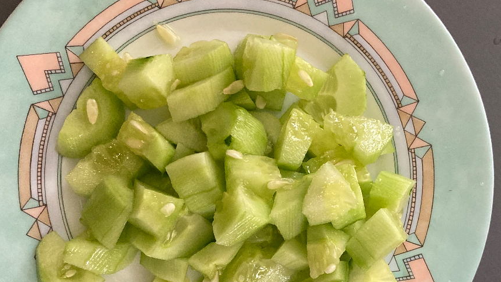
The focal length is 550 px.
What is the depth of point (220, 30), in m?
0.214
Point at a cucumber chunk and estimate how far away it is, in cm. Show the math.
Location: (178, 238)
Opposite edges: (135, 247), (211, 230)
Span in pixels = √((211 − 135)² + (247 − 230)²) = 78 px
Actual span ≈ 2.9 cm
Distance = focal length × actual span ÷ span in pixels = 550 × 2.9 ÷ 78 = 20.4 cm
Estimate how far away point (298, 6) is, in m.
0.210
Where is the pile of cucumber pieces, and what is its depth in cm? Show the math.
Location: (229, 186)
Opposite edges: (56, 148), (398, 215)
Span in pixels = √((398 − 56)² + (215 − 148)²) = 349 px
Actual span ≈ 12.9 cm
Distance = focal length × actual span ÷ span in pixels = 550 × 12.9 ÷ 349 = 20.3 cm
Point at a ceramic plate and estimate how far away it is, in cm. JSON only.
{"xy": [219, 6], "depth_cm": 20.9}
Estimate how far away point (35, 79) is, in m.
0.202
